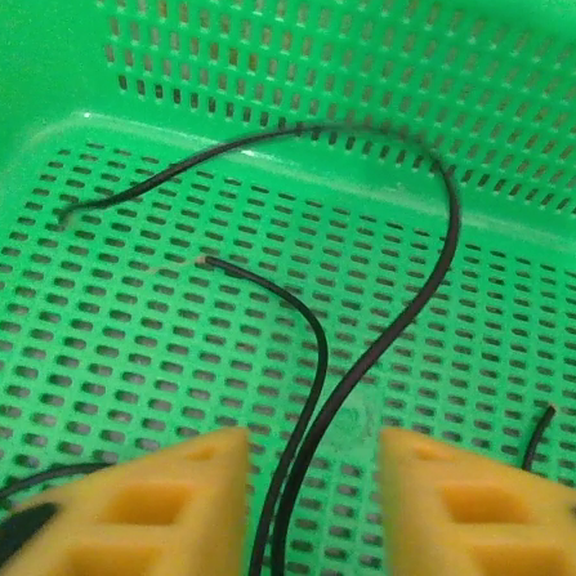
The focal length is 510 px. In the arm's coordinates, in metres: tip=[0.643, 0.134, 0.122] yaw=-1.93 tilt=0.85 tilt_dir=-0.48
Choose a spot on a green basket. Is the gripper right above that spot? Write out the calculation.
Green basket: pixel (563, 79)
Spot straight below the gripper: (283, 458)
Gap right in the image ≈ 0.085 m
Gap up in the image ≈ 0.115 m
Image right, in the arm's axes = (cos(yaw), sin(yaw)) = (cos(-1.93), sin(-1.93)) = (-0.352, -0.936)
Image up, in the arm's axes = (-sin(yaw), cos(yaw)) = (0.936, -0.352)
Move = gap right × image right + gap up × image up = 0.085 × (-0.352, -0.936) + 0.115 × (0.936, -0.352) = (0.078, -0.120) m
Goal = tip + move = (0.643, 0.134) + (0.078, -0.120) = (0.721, 0.014) m
Distance to move = √(0.078² + (-0.120)²) = 0.143 m
Lined up (within 0.02 m)? 0.143 ≥ 0.02, so no
